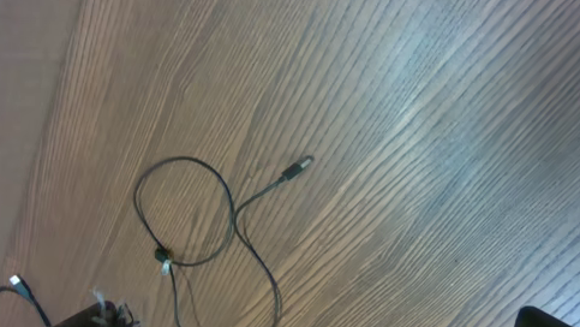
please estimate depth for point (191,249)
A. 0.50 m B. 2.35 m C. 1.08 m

A

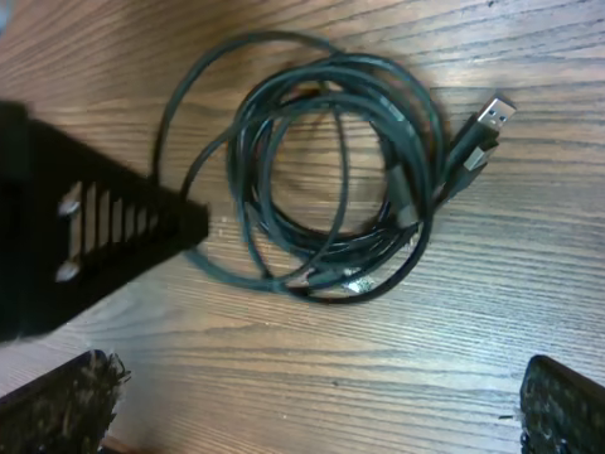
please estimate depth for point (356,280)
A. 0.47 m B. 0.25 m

B

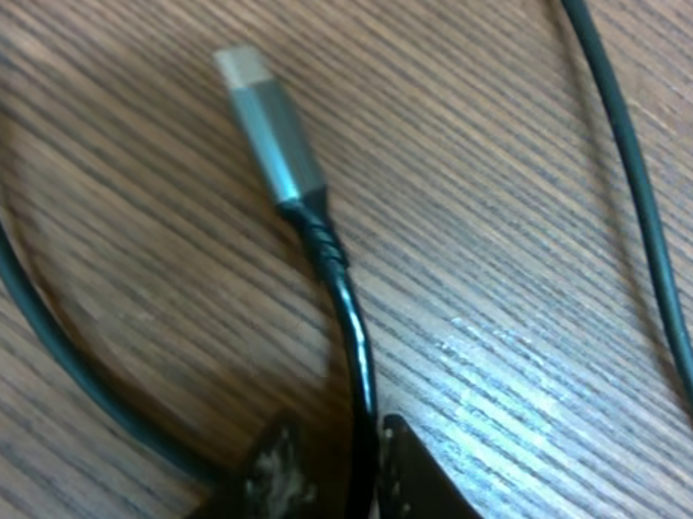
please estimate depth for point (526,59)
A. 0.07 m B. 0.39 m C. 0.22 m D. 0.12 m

D

